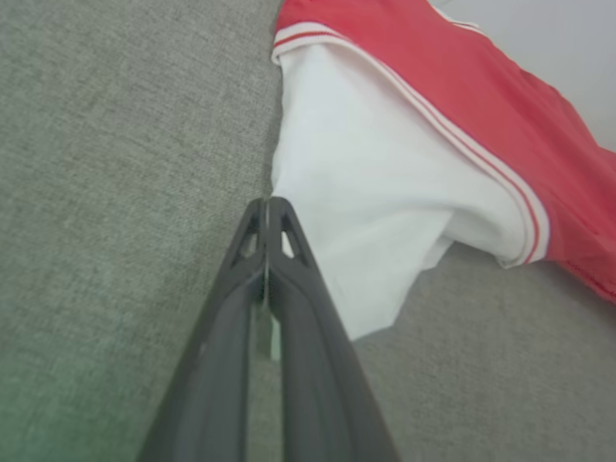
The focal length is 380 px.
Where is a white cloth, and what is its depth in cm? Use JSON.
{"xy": [390, 197], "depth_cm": 14.0}
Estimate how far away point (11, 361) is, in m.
0.080
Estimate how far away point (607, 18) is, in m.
0.497
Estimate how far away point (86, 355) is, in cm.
8.6
